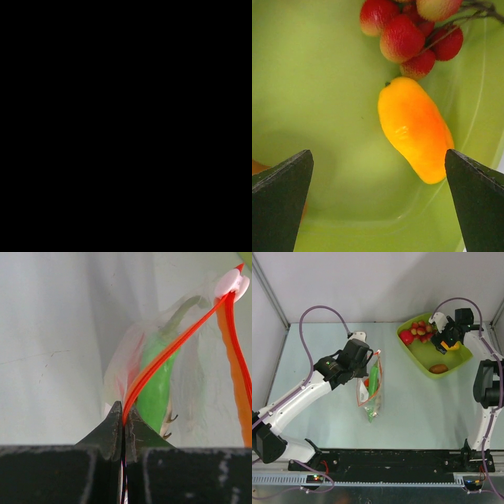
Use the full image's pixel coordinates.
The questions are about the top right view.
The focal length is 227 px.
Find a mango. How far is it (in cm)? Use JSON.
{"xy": [414, 131], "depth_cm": 21.5}
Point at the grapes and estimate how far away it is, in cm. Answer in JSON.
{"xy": [412, 36], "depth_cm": 19.5}
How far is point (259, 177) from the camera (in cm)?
9.5
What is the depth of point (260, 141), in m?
0.222
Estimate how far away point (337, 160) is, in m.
0.248
